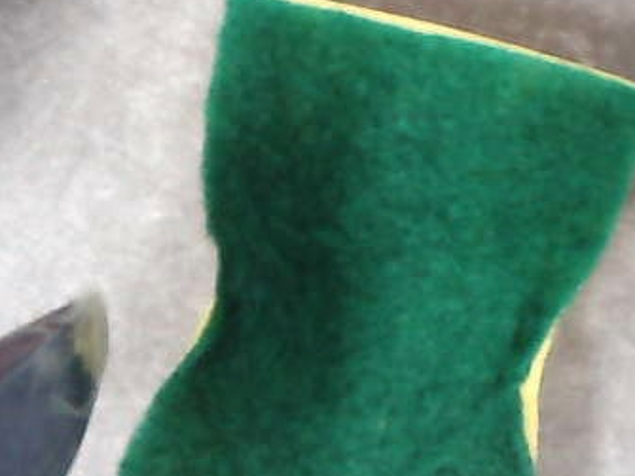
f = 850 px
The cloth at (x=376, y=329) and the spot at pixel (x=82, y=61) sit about 9 centimetres from each other.
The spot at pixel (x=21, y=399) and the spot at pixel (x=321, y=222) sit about 5 centimetres from each other.
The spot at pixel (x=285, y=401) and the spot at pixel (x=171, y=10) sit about 8 centimetres from each other.
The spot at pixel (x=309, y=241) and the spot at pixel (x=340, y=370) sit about 2 centimetres from each other.
